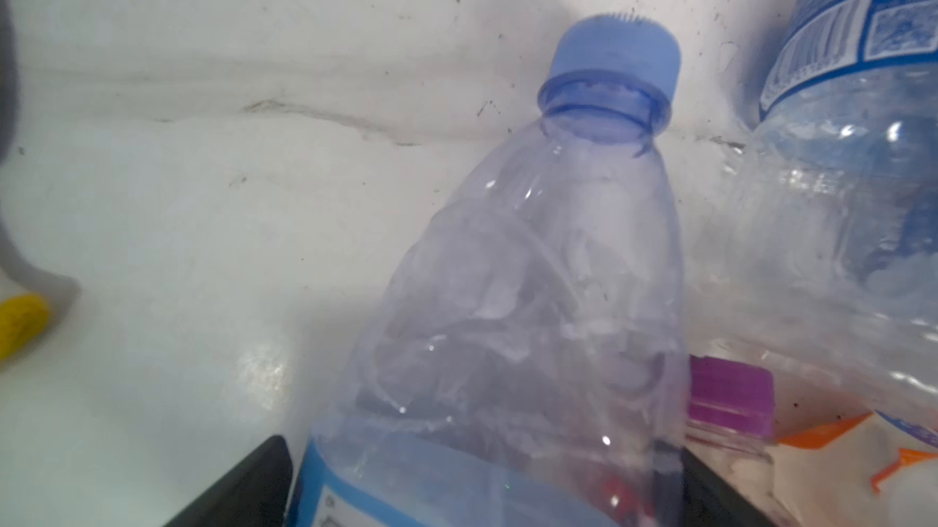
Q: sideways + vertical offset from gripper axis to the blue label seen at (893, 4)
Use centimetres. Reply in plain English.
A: Move 10.1 centimeters right and 10.0 centimeters up.
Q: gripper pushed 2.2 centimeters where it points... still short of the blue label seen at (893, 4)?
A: Yes
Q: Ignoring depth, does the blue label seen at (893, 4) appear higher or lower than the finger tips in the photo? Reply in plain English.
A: In the photo, the blue label seen at (893, 4) appears higher than the finger tips.
